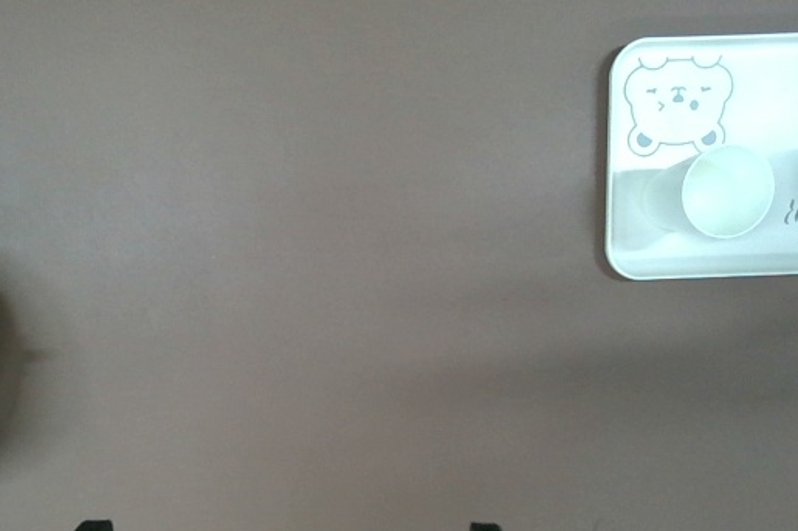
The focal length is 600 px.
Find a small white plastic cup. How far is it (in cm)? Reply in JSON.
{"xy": [718, 194], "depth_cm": 51.6}
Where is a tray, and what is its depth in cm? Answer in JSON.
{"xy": [687, 96], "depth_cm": 56.0}
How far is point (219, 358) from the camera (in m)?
0.59
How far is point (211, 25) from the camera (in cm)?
54.7
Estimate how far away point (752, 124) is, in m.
0.56
